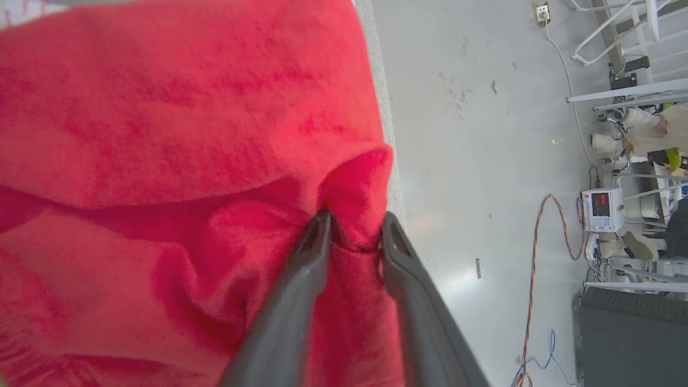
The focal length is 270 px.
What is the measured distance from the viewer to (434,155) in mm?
816

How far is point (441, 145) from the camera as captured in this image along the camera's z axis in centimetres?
81.3
